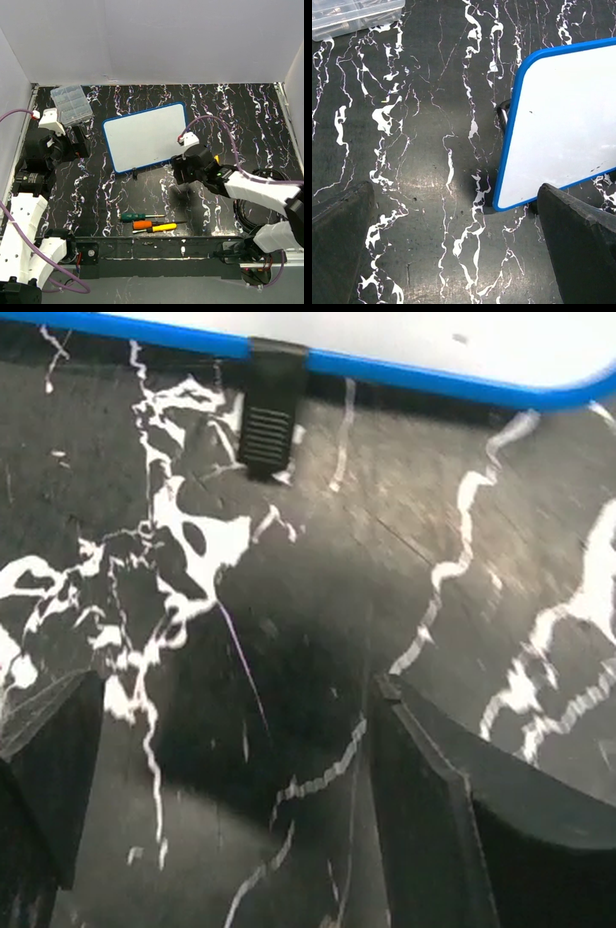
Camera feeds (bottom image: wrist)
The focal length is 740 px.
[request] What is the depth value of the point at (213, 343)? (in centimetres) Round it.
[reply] 16
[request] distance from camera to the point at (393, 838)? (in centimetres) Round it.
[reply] 12
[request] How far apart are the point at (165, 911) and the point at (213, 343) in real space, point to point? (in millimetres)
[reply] 147
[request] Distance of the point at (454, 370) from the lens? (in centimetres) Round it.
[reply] 16
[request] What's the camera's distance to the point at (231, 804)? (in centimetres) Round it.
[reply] 20
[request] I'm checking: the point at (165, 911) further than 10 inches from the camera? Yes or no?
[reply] No.
